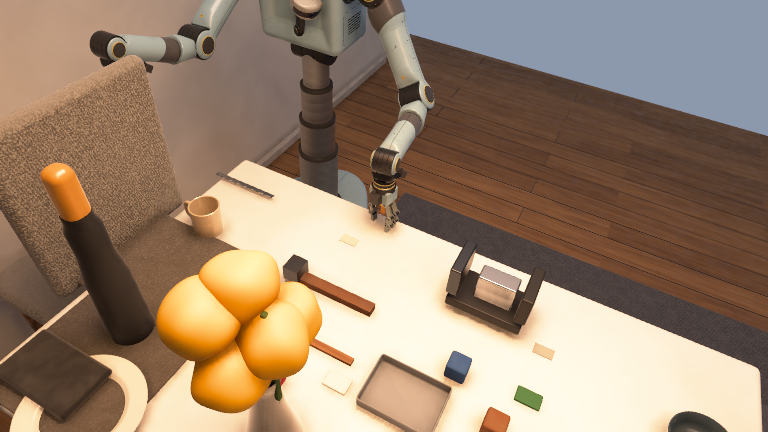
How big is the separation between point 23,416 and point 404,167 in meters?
2.185

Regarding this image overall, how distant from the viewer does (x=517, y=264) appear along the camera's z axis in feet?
7.959

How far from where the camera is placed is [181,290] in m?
0.710

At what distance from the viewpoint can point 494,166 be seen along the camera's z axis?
2995 millimetres

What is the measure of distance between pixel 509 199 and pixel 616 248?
592 mm

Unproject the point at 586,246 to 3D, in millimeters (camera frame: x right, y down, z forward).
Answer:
(1023, 154, 2570)

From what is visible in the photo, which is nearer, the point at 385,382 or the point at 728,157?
the point at 385,382

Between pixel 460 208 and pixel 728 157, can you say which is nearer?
pixel 460 208

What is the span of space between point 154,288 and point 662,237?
8.029 ft

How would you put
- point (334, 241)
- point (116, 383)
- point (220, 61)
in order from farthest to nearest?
point (220, 61) > point (334, 241) > point (116, 383)

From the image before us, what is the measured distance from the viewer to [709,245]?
263.4 centimetres

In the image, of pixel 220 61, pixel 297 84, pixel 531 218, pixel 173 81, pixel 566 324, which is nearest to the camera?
pixel 566 324

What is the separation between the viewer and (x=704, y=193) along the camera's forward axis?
115.79 inches

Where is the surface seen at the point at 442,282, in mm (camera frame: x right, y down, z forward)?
(160, 182, 1395)

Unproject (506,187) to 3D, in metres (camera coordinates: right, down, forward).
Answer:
(0.690, -0.160, 2.864)

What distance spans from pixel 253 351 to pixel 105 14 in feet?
4.875

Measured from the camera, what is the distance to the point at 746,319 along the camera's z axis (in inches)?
90.69

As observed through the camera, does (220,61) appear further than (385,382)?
Yes

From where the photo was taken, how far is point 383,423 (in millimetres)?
1104

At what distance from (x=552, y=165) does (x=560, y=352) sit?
6.477ft

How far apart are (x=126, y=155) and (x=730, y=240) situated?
2.845m

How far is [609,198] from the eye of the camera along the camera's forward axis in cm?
285.3

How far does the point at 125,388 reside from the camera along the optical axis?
1110 mm
